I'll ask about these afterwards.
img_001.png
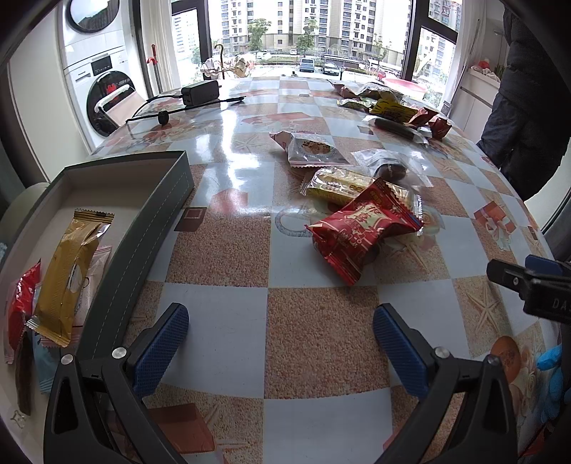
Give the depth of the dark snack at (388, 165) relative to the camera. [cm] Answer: Maybe 16.8 cm.
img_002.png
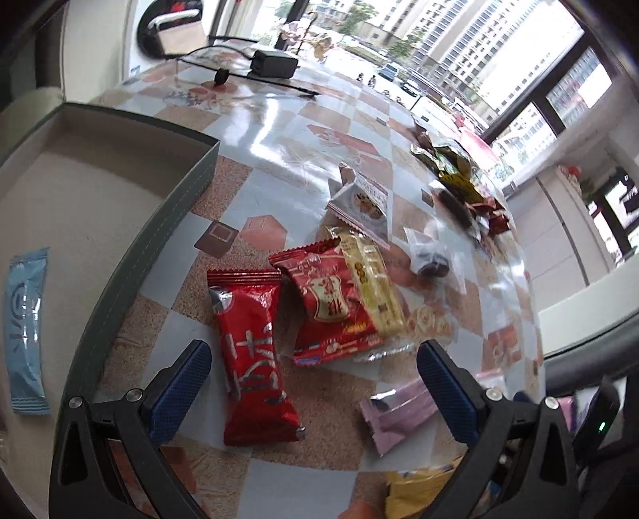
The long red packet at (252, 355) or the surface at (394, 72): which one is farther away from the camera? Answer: Looks like the surface at (394, 72).
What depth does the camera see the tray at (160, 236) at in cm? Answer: Somewhere near 11.6 cm.
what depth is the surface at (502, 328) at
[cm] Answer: It's about 23.0 cm away.
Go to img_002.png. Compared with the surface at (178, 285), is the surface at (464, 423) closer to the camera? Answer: yes
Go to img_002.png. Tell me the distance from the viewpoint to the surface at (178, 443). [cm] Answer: It's 8.8 cm away.
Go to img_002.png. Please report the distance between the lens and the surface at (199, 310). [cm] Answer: Depth: 12.4 cm.
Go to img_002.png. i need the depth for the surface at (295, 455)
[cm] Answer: Roughly 10.7 cm.
